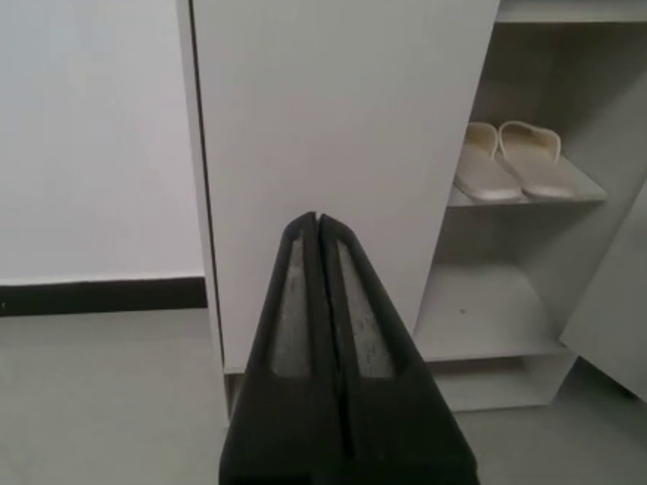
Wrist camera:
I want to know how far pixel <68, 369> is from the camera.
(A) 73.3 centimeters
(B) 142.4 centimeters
A
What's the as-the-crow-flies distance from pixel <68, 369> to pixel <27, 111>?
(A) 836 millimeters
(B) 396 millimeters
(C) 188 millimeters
B
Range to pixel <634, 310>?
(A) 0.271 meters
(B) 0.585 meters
B
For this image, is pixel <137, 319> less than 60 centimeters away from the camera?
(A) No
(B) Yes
A
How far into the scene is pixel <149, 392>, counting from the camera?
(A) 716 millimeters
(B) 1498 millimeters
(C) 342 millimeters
A
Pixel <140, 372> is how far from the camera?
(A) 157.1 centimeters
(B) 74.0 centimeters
B
